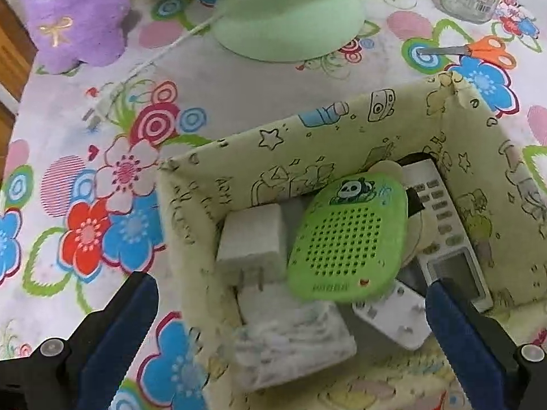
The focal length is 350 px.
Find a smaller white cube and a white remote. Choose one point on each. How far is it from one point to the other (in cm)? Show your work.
Smaller white cube: pixel (252, 239), depth ≈ 21.0 cm
White remote: pixel (450, 257), depth ≈ 21.4 cm
Gap in the image plane ≈ 13.3 cm
Depth gap = 21.4 - 21.0 = 0.4 cm
Straight-line distance = √(gap in the image plane² + depth gap²) = √(13.3² + 0.4²) = 13.3 cm
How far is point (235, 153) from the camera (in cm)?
18.3
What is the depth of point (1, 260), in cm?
25.1
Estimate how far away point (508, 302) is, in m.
0.184
